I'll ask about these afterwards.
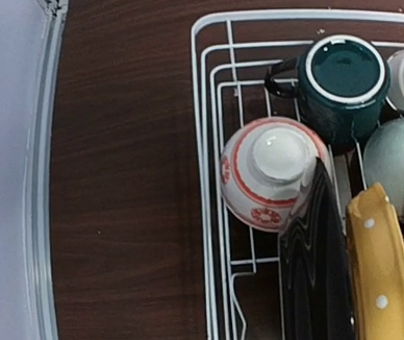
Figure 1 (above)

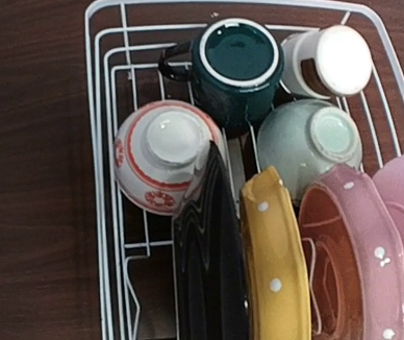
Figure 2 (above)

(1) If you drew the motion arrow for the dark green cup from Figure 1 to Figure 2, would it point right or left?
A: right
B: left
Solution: B
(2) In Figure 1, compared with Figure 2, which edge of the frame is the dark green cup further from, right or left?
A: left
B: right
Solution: A
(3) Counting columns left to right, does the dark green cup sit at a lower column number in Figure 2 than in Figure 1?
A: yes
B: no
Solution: A
